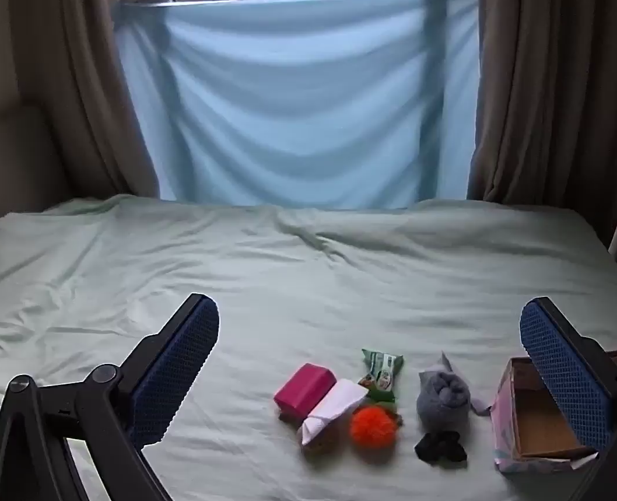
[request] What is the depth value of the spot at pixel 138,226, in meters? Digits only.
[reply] 1.068
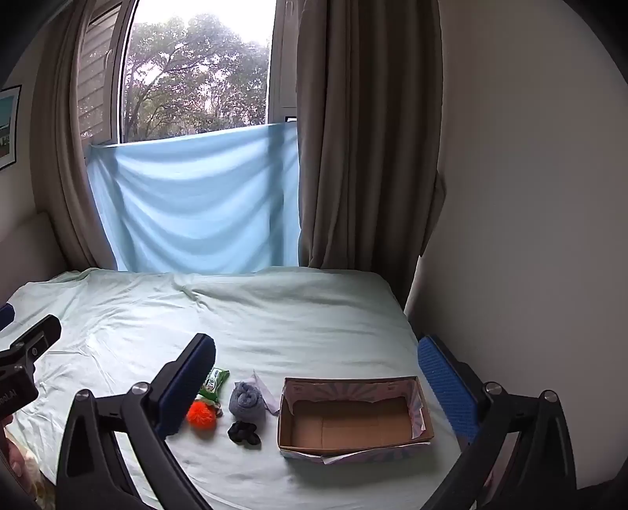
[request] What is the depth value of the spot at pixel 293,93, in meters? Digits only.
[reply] 0.826
